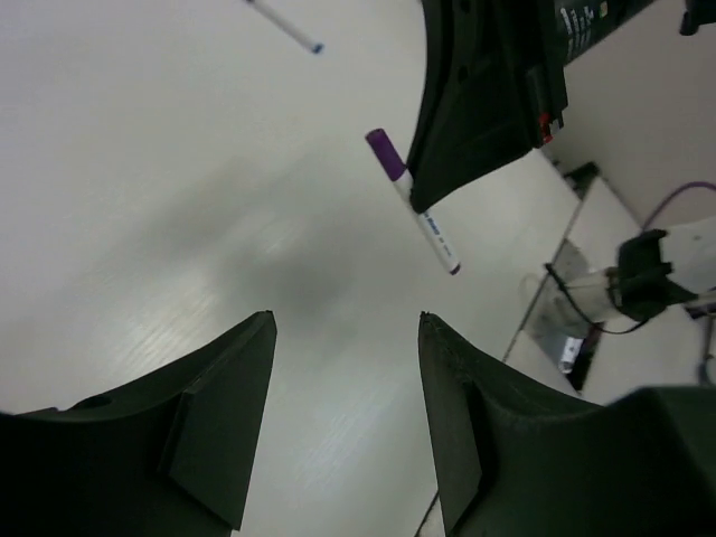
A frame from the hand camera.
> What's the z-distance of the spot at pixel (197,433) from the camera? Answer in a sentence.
The z-distance from the camera to the spot at pixel (197,433) is 3.3 inches.
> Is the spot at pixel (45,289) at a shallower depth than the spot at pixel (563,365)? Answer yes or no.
yes
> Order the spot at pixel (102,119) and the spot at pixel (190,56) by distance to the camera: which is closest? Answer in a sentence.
The spot at pixel (102,119) and the spot at pixel (190,56) differ in depth, and the closer of them is the spot at pixel (102,119).
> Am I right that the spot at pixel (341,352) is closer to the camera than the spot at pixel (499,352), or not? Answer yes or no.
yes
